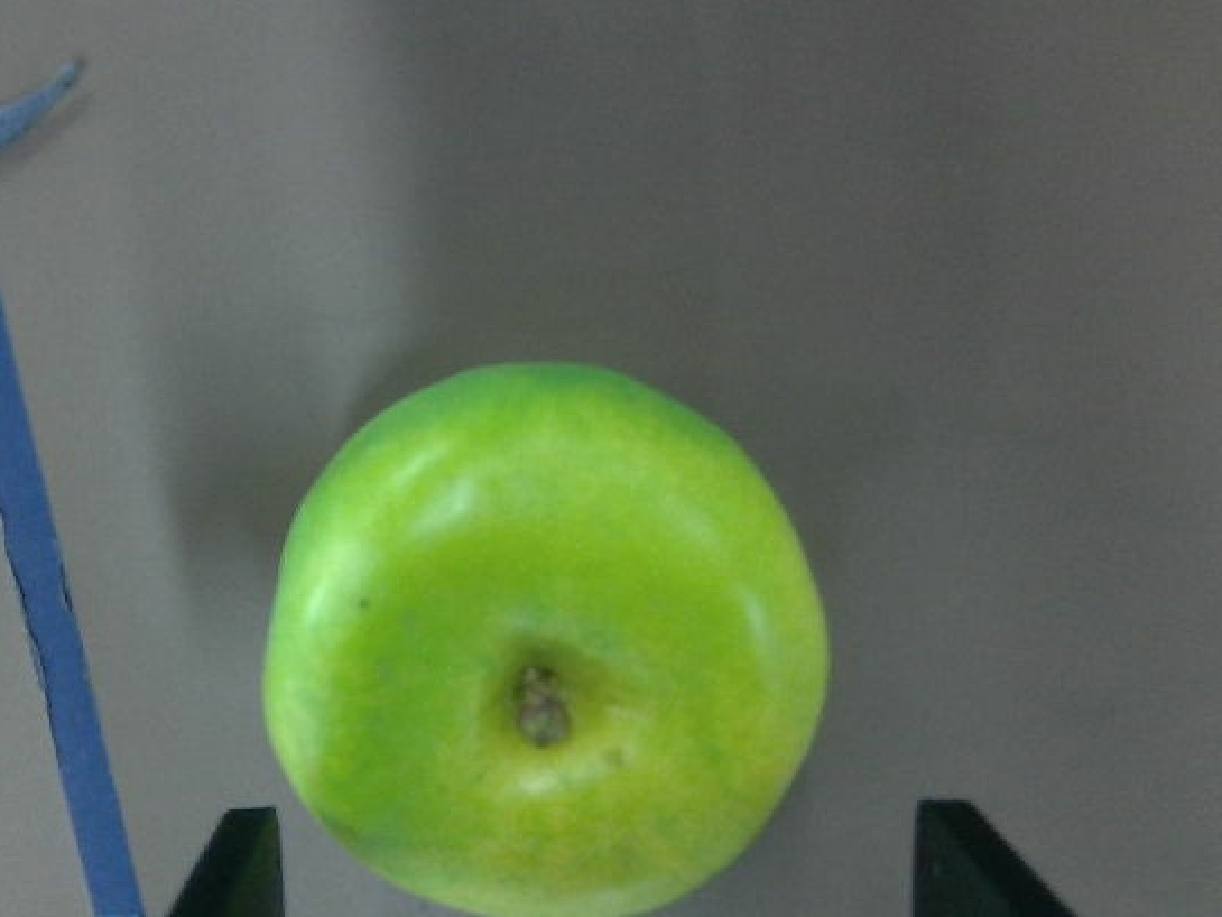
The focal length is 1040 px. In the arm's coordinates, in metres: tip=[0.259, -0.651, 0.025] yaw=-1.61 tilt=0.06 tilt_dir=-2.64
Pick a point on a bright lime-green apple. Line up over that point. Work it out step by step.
Bright lime-green apple: at (548, 640)
Spot straight below the gripper: (590, 826)
Gap right in the image ≈ -0.007 m
Gap up in the image ≈ 0.033 m
Image right, in the arm's axes = (cos(yaw), sin(yaw)) = (cos(-1.61), sin(-1.61)) = (-0.039, -0.999)
Image up, in the arm's axes = (-sin(yaw), cos(yaw)) = (0.999, -0.039)
Move = gap right × image right + gap up × image up = -0.007 × (-0.039, -0.999) + 0.033 × (0.999, -0.039) = (0.033, 0.006) m
Target = tip + move = (0.259, -0.651) + (0.033, 0.006) = (0.292, -0.645) m
Length of the move = √(0.033² + 0.006²) = 0.034 m
Already lined up (within 0.02 m)? 0.034 ≥ 0.02, so no
